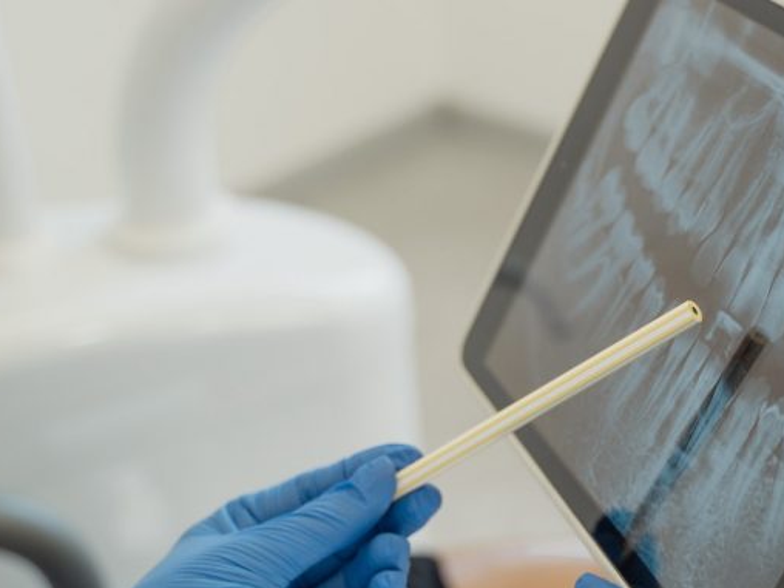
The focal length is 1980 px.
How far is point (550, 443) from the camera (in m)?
0.631
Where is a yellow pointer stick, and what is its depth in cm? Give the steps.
Pixel: (551, 395)
Endpoints: (397, 488), (699, 307)
Size in the image = sqrt((699 - 397)^2 + (488 - 307)^2) = 352 px
Real size ≈ 10.1 cm
Distance from the camera = focal length * real size / size in the image = 1980 * 10.1 / 352 = 56.8 cm
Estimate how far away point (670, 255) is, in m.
0.593
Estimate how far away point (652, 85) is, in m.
0.619
